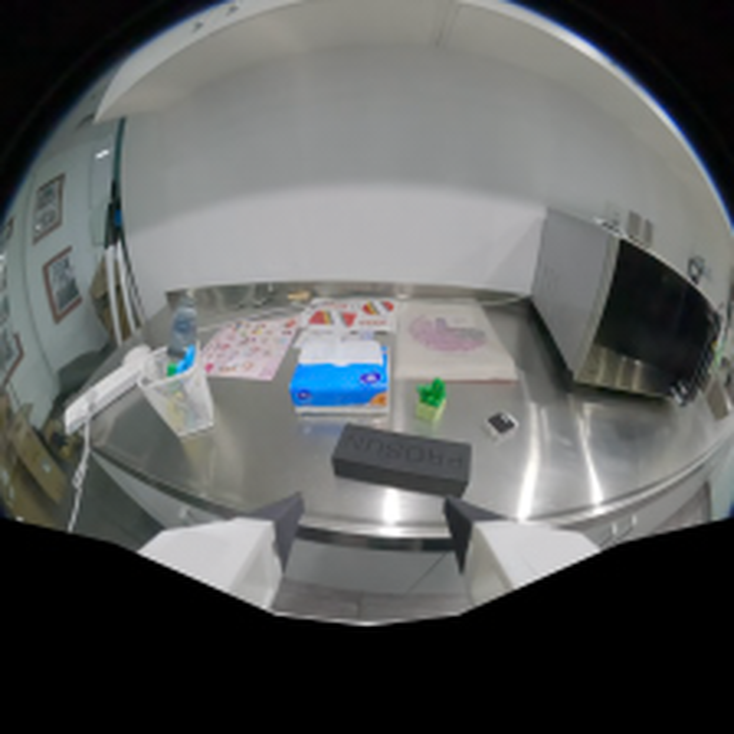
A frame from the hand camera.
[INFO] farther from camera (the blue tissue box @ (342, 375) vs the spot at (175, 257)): the spot at (175, 257)
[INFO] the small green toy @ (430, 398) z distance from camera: 379 millimetres
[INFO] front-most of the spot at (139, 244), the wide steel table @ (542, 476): the wide steel table @ (542, 476)
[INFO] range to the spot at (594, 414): 376 millimetres
